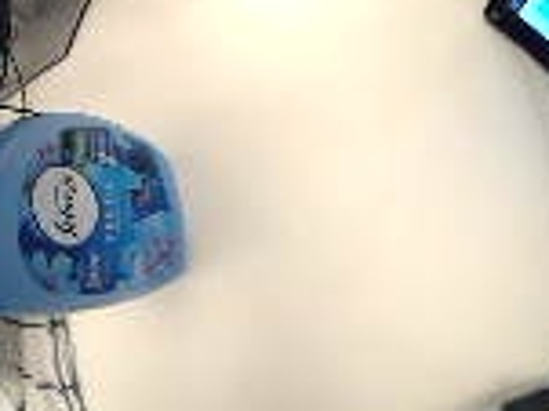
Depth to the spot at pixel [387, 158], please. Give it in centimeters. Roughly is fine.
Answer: Around 14 cm.
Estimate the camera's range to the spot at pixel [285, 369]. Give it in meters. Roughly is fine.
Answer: Around 0.14 m.
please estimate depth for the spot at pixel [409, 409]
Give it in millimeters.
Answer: Around 119 mm.
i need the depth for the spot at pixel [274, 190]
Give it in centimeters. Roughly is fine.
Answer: Around 15 cm.
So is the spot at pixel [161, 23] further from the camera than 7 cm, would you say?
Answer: Yes.
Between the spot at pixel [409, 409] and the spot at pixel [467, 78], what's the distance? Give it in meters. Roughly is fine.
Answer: Around 0.19 m.
